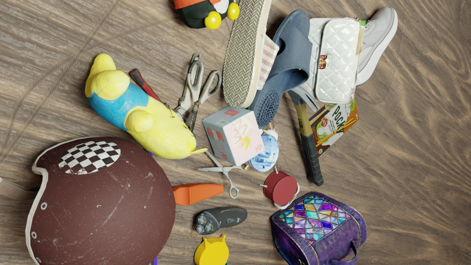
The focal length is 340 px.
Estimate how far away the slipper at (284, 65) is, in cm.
71.2
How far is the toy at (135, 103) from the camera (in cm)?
56.3
